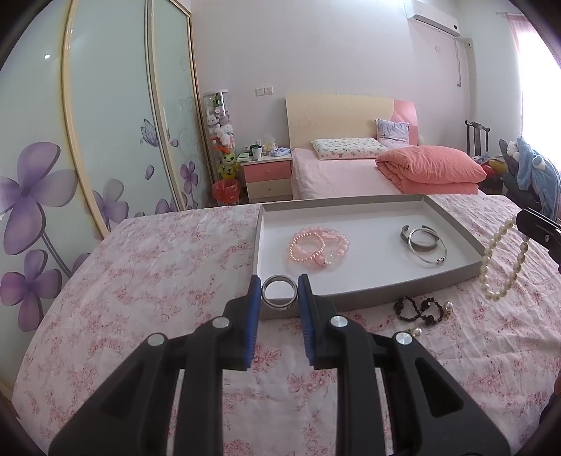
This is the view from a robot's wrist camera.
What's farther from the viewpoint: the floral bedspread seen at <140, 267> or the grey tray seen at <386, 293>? floral bedspread
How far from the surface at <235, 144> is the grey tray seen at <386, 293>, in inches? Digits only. 82.5
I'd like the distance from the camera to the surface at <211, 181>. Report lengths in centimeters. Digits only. 226.3
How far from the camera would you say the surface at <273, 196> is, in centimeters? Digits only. 206.4
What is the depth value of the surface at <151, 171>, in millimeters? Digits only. 1162
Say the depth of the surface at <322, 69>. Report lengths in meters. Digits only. 1.714
